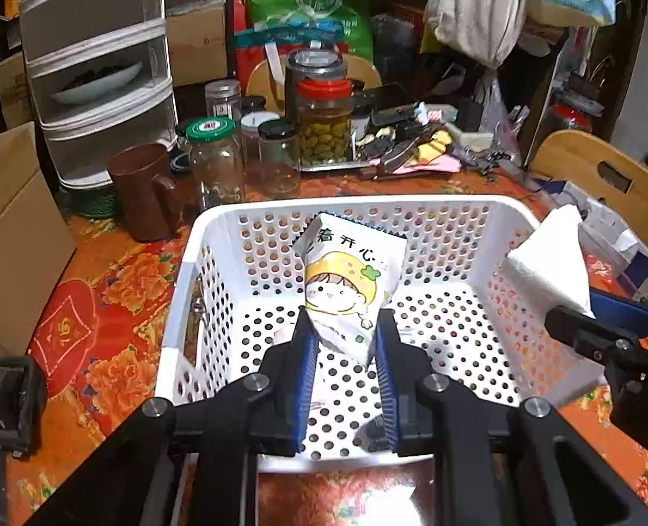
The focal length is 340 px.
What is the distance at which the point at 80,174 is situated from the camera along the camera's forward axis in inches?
16.01

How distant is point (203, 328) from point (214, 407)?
17.4cm

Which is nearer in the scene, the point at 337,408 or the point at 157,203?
the point at 337,408

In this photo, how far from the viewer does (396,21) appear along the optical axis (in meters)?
0.87

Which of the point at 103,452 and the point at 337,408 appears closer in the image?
the point at 103,452

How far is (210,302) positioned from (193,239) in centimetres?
5.3

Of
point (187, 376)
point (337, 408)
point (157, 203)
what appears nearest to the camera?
point (187, 376)

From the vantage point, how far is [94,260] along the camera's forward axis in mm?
393

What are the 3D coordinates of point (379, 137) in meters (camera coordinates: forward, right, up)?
(0.538, 0.094, 0.215)

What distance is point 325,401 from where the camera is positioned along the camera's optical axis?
27.4 cm

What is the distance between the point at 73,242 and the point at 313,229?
0.45 meters

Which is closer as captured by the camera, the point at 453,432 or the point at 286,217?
the point at 453,432

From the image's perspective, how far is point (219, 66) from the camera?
0.75m

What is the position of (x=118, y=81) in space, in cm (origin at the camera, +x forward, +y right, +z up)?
(37.0, -31.0, 25.6)

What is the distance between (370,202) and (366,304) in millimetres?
184

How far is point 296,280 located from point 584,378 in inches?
11.10

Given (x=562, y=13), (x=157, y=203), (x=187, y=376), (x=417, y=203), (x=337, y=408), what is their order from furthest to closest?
(x=562, y=13)
(x=157, y=203)
(x=417, y=203)
(x=337, y=408)
(x=187, y=376)

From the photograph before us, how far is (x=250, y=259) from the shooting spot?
315 mm

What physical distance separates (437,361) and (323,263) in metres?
0.23

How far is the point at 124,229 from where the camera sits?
1.440ft

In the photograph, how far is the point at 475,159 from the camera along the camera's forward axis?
1.860ft

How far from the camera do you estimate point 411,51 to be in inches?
36.80

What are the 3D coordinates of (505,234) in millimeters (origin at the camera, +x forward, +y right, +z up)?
(304, 184, 26)
